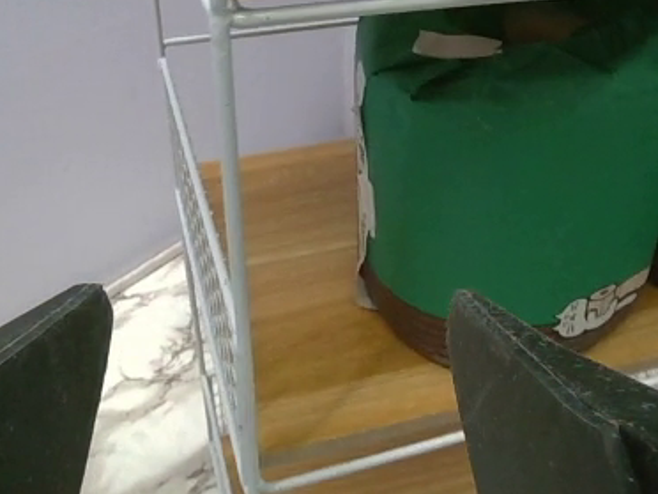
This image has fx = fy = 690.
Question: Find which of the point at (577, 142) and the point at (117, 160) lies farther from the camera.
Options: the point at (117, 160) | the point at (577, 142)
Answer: the point at (117, 160)

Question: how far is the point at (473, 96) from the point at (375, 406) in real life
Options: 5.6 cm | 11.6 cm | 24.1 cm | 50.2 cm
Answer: 11.6 cm

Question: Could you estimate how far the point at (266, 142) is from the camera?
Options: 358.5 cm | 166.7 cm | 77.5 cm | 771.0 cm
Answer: 77.5 cm

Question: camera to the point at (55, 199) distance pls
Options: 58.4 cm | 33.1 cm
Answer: 58.4 cm

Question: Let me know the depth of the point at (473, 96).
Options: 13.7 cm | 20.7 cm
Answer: 20.7 cm

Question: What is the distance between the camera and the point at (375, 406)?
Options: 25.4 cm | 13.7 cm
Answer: 25.4 cm

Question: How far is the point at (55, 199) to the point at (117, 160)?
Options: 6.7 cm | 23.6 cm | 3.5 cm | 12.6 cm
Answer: 6.7 cm

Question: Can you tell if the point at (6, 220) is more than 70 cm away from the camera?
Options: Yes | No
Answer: No

